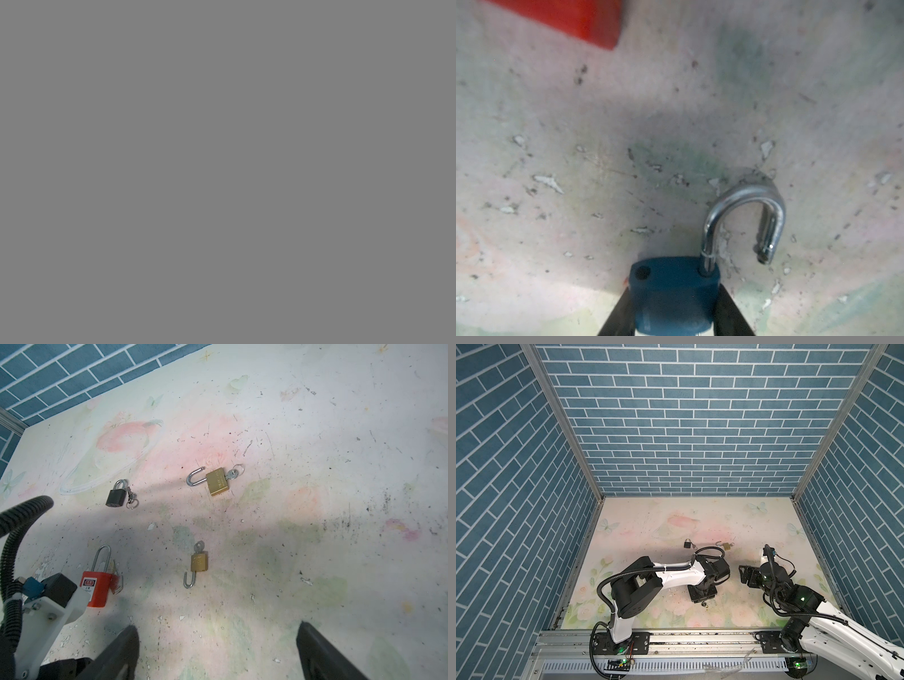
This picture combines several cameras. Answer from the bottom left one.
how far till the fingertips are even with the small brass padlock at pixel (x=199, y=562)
0.136 meters
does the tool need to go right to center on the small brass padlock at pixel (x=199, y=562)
no
